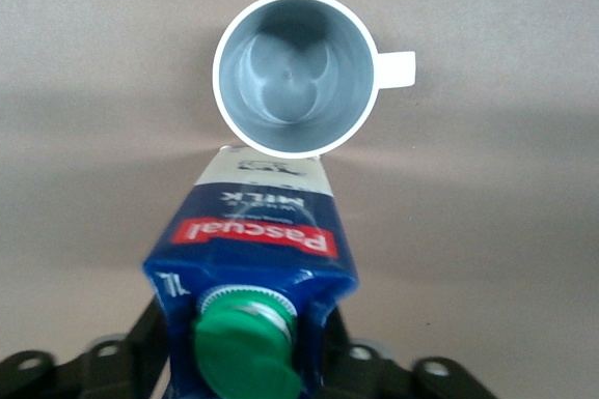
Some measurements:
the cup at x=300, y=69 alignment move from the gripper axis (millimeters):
right: 32, up: 128
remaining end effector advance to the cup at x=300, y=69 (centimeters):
13.6
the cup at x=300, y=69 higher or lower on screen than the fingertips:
higher
